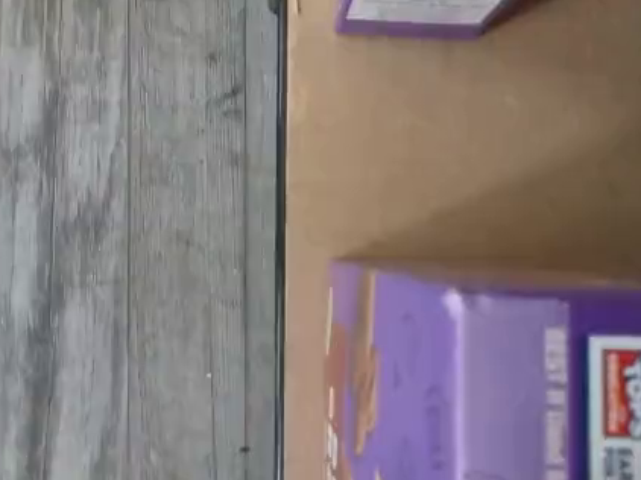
### is the tan shelf board at (486,158) closer than 0.2 m to the camera
no

### Kindly provide the distance between the tan shelf board at (486,158) and point (14,14).
Roughly 0.198 m.

### Point (597,46): more than 0.2 m from the lens or not?
yes

